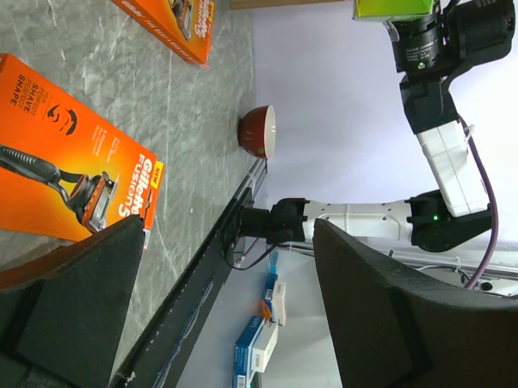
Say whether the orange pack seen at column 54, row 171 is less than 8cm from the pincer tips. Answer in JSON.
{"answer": false}

